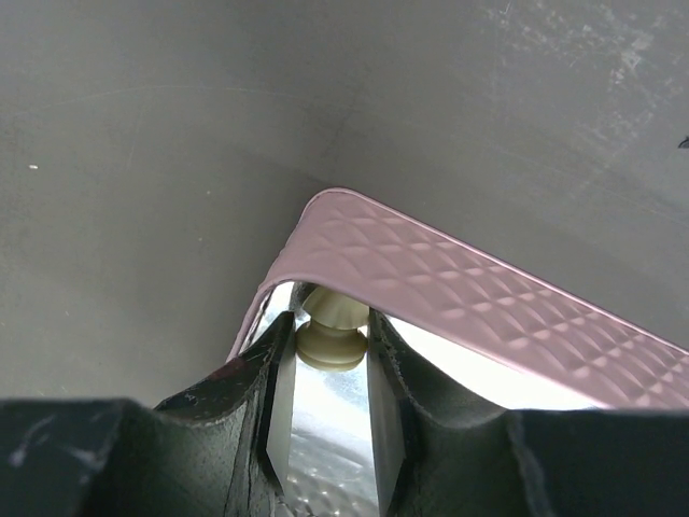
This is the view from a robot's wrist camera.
In camera coordinates, the pink tray at x=463, y=296 has a depth of 0.109 m.
In camera coordinates, the spot at pixel x=318, y=336 has a depth of 0.131 m.
In camera coordinates, the spot at pixel x=94, y=183 has a depth of 0.147 m.
In camera coordinates, the spot at pixel x=460, y=360 has a depth of 0.155 m.
In camera coordinates, the spot at pixel x=507, y=320 has a depth of 0.109 m.
In camera coordinates, the spot at pixel x=452, y=72 has a depth of 0.112 m.
From the pink tray at x=463, y=296 to the spot at pixel x=421, y=344 it is 0.049 m.
